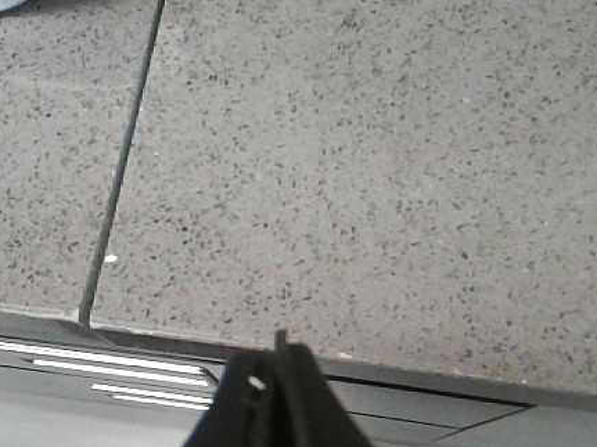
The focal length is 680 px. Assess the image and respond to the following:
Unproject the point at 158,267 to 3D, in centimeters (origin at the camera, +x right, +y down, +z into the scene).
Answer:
(-5.3, 1.7, 25.8)

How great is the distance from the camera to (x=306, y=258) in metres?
0.26

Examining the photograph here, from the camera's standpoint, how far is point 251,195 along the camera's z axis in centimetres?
26.7

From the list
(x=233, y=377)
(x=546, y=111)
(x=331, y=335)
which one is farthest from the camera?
(x=546, y=111)

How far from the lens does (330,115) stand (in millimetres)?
280

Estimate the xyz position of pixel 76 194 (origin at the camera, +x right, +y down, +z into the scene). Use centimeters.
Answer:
(-8.9, -1.2, 26.9)

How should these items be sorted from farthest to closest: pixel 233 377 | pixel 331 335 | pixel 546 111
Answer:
pixel 546 111 > pixel 331 335 > pixel 233 377

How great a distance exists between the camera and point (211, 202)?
267 mm

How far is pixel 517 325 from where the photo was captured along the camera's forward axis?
24.8 centimetres

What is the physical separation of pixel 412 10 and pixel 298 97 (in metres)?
0.06

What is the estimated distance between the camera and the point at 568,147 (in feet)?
0.89

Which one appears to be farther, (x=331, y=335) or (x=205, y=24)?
(x=205, y=24)

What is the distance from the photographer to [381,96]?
11.11 inches

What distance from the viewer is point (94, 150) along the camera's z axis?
27.6cm

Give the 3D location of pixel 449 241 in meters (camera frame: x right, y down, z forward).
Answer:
(0.056, 0.007, 0.259)

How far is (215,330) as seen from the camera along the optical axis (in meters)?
0.25

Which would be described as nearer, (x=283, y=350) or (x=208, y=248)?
(x=283, y=350)

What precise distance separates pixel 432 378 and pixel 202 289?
90 millimetres

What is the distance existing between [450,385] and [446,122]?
102 millimetres

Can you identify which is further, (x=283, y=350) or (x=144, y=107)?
(x=144, y=107)

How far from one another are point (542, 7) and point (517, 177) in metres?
0.08

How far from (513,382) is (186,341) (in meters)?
0.12

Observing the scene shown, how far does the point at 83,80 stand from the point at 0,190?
58 millimetres
